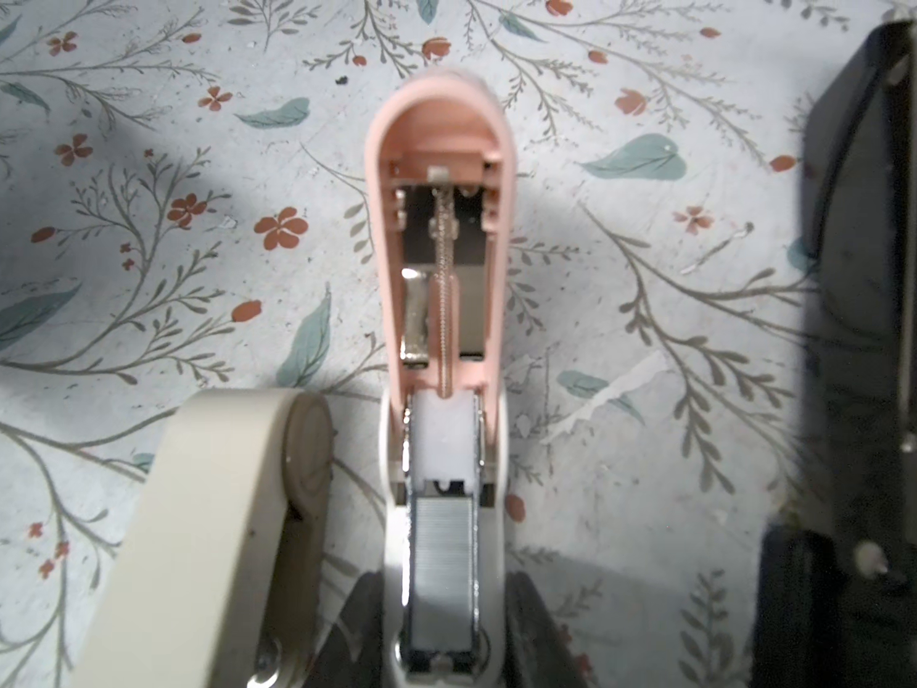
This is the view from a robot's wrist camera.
If a pointer moved straight across the picture from right to left, would it pass the black stapler @ (x=912, y=319) before the beige stapler @ (x=233, y=513)? Yes.
Suppose the picture is rotated 270 degrees clockwise. Is the black stapler @ (x=912, y=319) then in the bottom or top half? Top.
Suppose the pink stapler @ (x=433, y=121) were placed in the black stapler @ (x=912, y=319)'s spot. Would it appear larger in the camera image than it does now? No.
Tap the beige stapler @ (x=233, y=513) on its right side, camera view. Does the beige stapler @ (x=233, y=513) end up farther or closer, relative to the pink stapler @ (x=433, y=121)? Farther.
